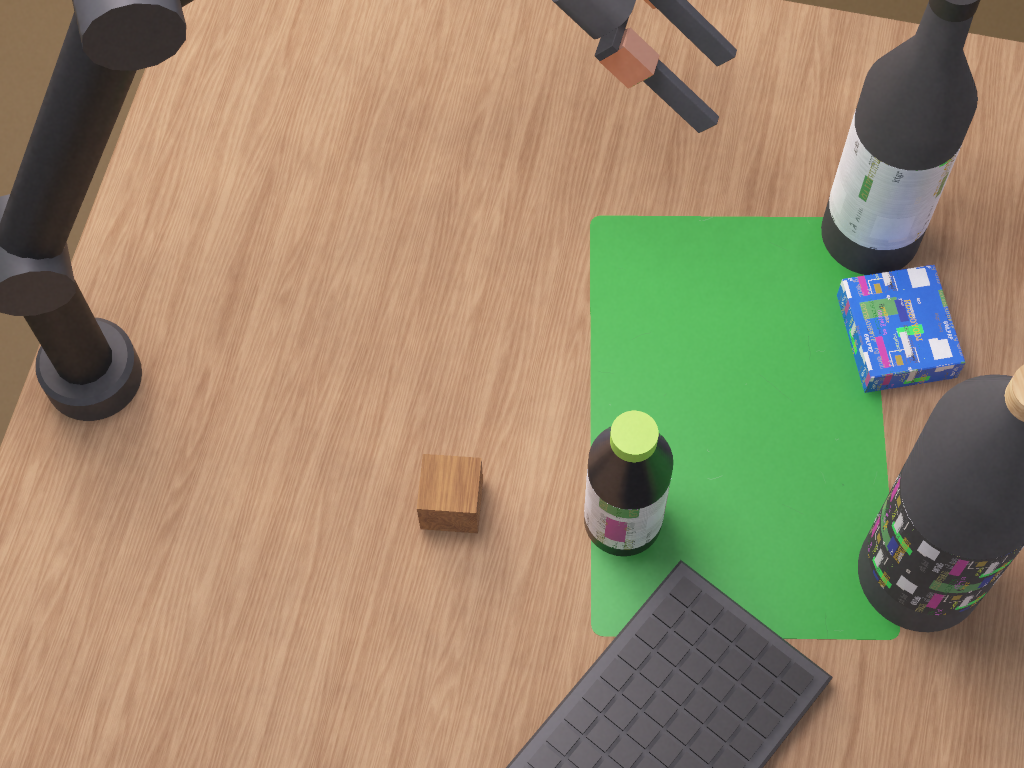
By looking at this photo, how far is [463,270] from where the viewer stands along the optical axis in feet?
4.25

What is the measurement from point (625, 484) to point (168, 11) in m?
0.42

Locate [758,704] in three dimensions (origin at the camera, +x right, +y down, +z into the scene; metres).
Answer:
(0.165, 0.215, 1.137)

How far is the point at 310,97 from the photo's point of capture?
1362mm

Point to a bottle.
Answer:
[902,144]

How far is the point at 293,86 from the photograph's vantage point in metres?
1.37

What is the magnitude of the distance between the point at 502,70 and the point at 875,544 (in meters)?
0.50

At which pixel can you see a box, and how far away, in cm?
(900,328), 123.8 cm

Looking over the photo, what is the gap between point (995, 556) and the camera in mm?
1026

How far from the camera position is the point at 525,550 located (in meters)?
1.20

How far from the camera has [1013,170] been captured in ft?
4.35

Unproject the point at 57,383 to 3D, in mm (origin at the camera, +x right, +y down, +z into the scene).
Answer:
(-327, 0, 1220)

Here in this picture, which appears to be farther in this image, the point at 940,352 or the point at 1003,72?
the point at 1003,72

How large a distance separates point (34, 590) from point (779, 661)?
1.707ft

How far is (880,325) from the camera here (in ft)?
4.07

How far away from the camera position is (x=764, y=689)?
1.14m

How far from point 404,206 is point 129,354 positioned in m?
0.24

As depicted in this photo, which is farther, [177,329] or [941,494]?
[177,329]

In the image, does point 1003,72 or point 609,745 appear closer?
point 609,745
